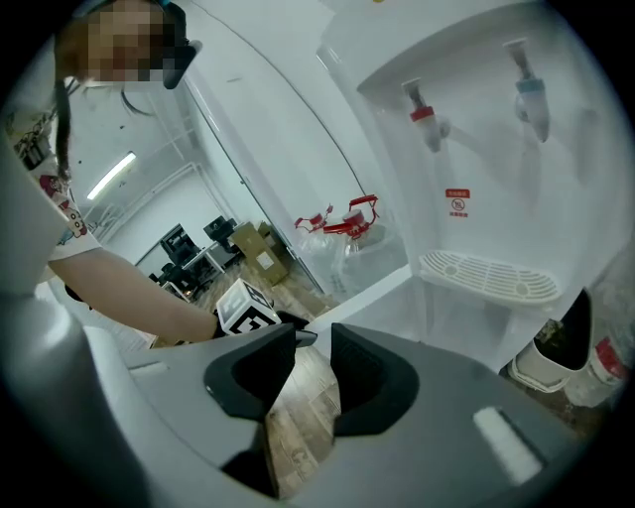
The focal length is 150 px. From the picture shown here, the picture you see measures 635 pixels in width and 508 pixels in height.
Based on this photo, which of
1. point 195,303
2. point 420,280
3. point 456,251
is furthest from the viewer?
point 195,303

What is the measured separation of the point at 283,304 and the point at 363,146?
3.715 ft

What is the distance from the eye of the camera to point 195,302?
268.0 cm

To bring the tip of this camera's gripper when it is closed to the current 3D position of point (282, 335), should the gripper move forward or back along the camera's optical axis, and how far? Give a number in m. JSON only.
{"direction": "back", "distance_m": 0.018}

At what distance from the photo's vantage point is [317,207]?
0.815 metres

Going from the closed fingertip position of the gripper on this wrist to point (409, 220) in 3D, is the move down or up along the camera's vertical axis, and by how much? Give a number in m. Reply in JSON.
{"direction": "up", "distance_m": 0.104}

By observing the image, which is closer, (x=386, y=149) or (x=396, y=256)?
(x=386, y=149)

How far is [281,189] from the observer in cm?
71.3

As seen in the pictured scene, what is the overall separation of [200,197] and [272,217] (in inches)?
149.46

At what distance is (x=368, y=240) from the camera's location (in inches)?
15.73

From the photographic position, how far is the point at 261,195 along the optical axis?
0.677 m

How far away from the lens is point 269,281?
1460 mm

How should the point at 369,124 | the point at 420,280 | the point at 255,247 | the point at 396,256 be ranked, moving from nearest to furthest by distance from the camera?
1. the point at 369,124
2. the point at 420,280
3. the point at 396,256
4. the point at 255,247

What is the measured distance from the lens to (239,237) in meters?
1.274

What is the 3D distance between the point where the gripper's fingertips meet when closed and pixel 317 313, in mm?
837

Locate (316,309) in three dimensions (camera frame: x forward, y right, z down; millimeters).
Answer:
(913, -14, 369)

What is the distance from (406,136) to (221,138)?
2.653 ft

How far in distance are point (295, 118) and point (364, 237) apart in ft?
1.985

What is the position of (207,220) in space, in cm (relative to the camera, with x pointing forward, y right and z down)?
(326.7, -280.4, -76.9)

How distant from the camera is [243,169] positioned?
61.5 cm

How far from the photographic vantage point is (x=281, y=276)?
1.507m

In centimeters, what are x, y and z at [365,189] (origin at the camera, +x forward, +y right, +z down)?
(54.9, 18.6, -24.4)

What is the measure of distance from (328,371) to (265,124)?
47.93 inches

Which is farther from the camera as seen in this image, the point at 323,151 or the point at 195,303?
the point at 195,303

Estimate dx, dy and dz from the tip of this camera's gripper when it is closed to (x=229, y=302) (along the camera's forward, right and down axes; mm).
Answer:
(102, -132, 27)

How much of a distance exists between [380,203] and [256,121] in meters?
0.730

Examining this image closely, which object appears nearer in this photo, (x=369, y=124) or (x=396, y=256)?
(x=369, y=124)
